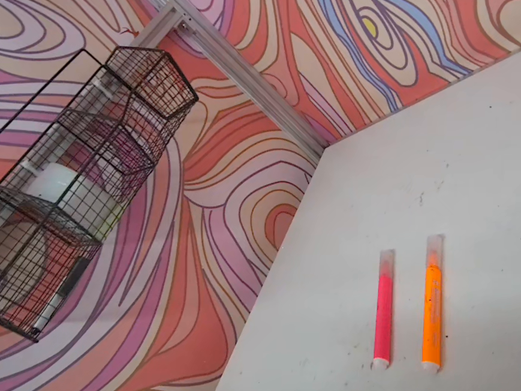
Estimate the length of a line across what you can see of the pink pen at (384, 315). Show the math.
Actual size: about 13.5 cm
Opposite edges: (380, 368), (390, 249)
Size in the image = sqrt((390 - 380)^2 + (368 - 249)^2) = 119 px
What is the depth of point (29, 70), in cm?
59.0
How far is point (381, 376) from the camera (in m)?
0.391
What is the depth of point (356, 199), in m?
0.629
